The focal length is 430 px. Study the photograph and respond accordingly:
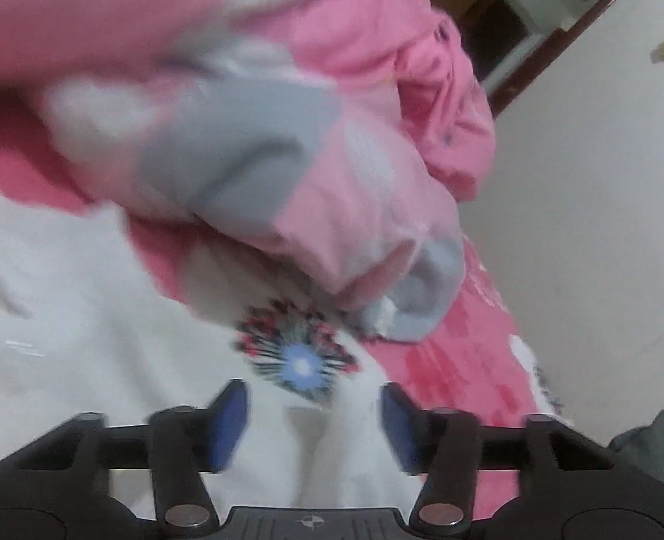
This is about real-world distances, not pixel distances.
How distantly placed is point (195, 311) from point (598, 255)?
4.608ft

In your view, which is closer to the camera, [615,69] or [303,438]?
[303,438]

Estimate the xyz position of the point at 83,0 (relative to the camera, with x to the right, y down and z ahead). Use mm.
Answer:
(-161, -181, 206)

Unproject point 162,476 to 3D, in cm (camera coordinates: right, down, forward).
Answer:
(-3.1, 3.8, 6.9)

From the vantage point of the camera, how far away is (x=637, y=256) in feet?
3.782

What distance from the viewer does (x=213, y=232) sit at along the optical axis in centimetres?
34.3

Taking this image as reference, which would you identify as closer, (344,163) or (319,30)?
(344,163)

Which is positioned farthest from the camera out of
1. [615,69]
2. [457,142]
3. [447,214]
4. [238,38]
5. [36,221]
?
[615,69]

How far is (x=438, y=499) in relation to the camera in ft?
0.211

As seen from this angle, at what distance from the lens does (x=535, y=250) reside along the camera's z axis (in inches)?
57.40

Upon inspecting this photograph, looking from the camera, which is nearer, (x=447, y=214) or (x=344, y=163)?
(x=344, y=163)

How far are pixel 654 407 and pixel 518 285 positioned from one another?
2.228ft

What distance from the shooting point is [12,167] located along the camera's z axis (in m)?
0.245

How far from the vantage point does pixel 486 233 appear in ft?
5.390

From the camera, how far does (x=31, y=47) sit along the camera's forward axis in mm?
217

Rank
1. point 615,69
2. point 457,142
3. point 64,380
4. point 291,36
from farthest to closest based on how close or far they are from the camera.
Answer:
1. point 615,69
2. point 457,142
3. point 291,36
4. point 64,380

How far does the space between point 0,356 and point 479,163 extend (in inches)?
33.19

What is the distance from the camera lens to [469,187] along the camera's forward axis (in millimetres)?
840

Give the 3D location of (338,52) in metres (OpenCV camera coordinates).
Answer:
(0.009, -0.244, 0.437)

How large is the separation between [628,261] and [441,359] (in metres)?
1.121

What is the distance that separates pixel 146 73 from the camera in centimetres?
27.1

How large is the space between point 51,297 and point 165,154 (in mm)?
127

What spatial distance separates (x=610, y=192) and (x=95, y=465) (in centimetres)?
161.4
